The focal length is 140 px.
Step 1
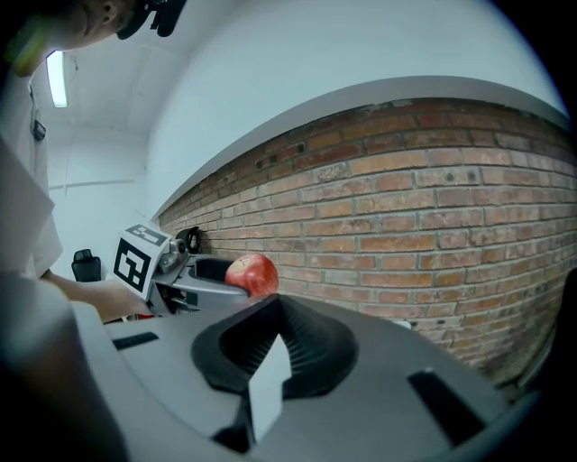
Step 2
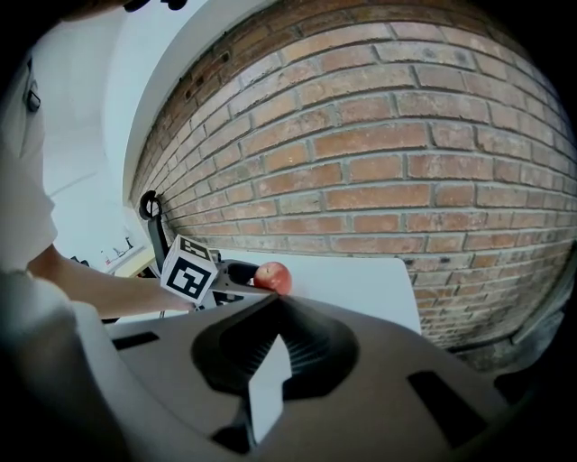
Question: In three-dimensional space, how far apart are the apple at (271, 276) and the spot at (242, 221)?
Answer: 260 mm

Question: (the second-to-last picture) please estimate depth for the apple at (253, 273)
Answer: 178 mm

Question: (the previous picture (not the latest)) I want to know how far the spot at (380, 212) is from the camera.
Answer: 344 mm

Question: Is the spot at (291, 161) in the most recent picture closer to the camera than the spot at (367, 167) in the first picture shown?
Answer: yes

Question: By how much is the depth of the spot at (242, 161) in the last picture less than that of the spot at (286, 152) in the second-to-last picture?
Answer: 125 mm

